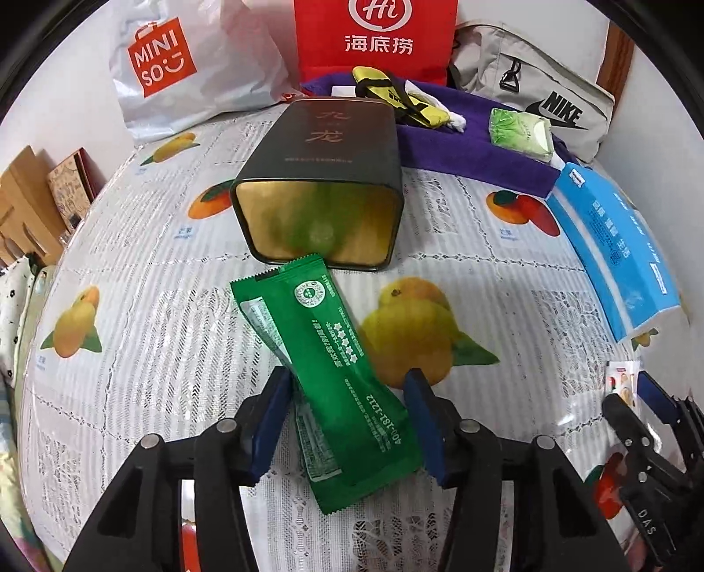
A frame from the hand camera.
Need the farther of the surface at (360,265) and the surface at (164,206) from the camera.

That's the surface at (164,206).

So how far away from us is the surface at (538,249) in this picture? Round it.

I'd say 0.17 meters.

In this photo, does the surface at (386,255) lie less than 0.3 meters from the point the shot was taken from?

Yes.

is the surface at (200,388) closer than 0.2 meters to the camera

Yes.

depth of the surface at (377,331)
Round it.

That's 0.14 meters.

